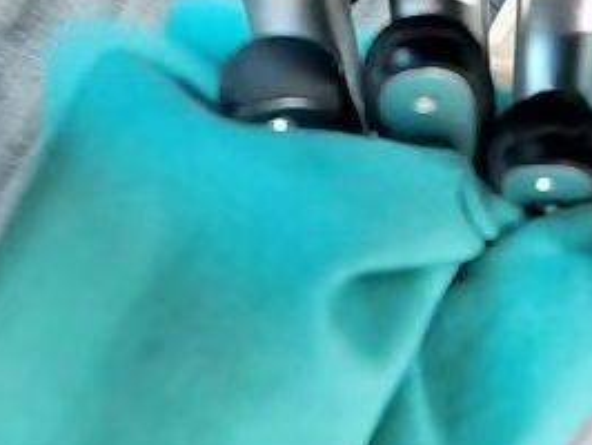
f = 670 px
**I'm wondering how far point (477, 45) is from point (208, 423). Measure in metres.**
0.071 m

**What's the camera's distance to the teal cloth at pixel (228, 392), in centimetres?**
10.3 cm

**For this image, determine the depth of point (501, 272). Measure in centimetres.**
9.9 cm

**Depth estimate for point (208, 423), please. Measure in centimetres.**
10.4 cm

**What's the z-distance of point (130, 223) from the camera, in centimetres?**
10.9 cm

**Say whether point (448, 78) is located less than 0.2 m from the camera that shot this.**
yes

